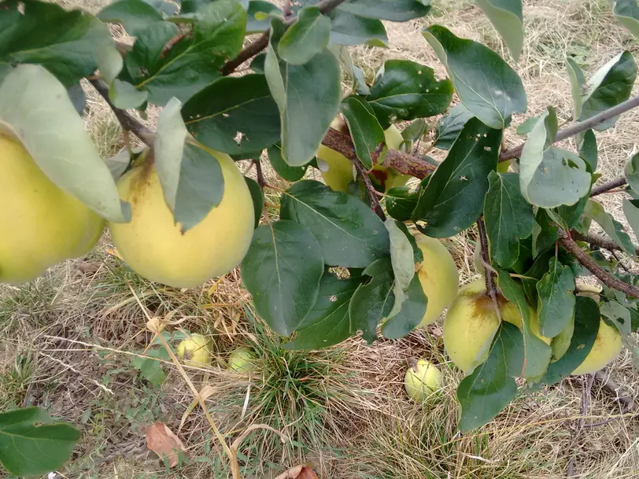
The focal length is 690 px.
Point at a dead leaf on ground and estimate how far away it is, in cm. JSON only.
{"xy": [164, 443], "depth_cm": 117.7}
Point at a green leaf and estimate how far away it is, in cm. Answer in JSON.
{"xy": [304, 100], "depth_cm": 38.1}
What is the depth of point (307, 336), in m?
0.555
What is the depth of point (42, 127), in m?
0.314
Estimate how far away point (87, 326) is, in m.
1.387
